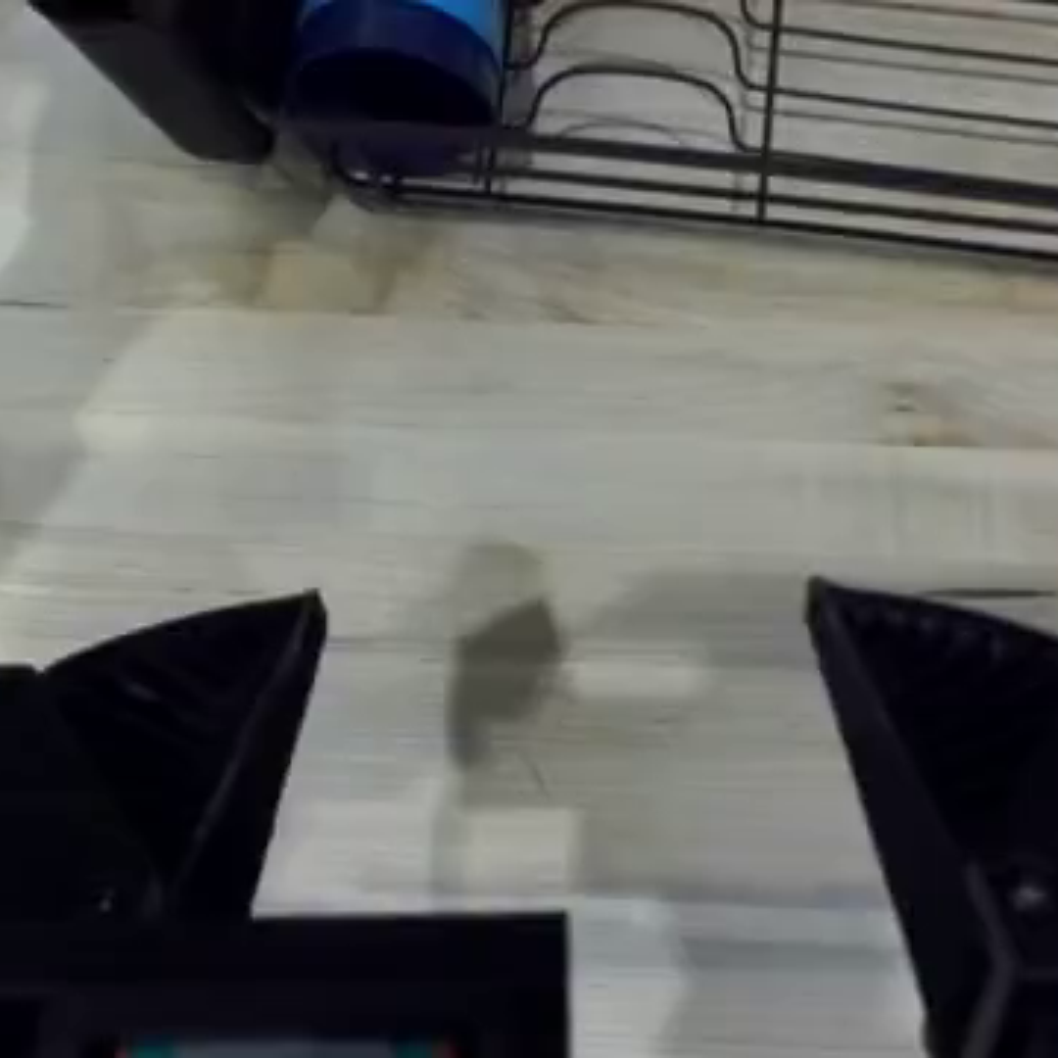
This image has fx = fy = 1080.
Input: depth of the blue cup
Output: 14.2 in
